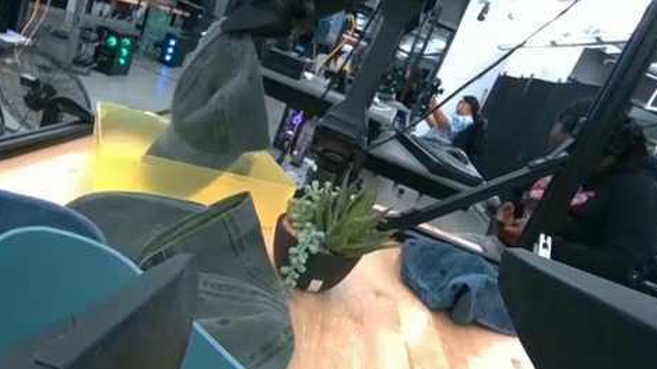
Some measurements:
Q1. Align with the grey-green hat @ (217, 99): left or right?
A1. left

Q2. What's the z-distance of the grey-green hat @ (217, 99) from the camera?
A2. about 507 millimeters

